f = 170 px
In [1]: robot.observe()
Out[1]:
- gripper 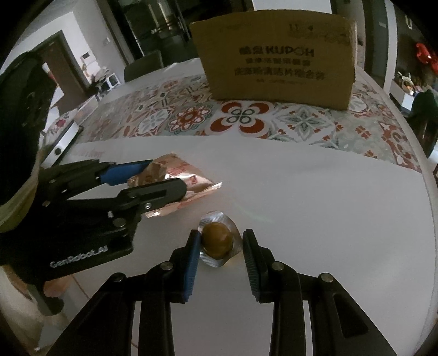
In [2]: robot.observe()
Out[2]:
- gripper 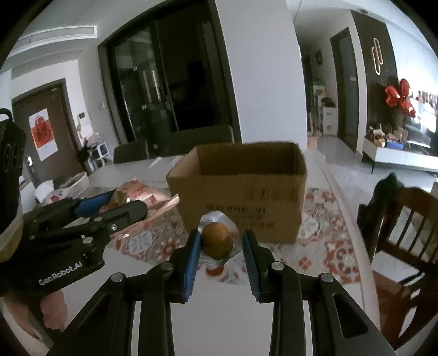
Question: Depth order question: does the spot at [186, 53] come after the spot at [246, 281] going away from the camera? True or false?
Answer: True.

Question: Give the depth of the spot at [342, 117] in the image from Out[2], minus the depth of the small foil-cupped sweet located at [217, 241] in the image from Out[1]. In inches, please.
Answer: 92.6 inches.

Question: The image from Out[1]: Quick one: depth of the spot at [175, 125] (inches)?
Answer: Roughly 10.2 inches.

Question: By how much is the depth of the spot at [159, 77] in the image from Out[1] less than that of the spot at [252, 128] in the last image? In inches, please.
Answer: 33.3 inches.

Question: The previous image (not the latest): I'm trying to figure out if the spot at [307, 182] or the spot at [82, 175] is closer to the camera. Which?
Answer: The spot at [82, 175].

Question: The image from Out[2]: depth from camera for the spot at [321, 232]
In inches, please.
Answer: Roughly 11.7 inches.

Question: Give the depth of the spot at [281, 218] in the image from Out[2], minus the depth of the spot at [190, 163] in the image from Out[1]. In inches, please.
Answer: 2.4 inches.

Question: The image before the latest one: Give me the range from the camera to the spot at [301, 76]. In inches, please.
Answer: Roughly 6.9 inches.

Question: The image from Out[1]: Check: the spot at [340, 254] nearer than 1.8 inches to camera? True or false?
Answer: False.

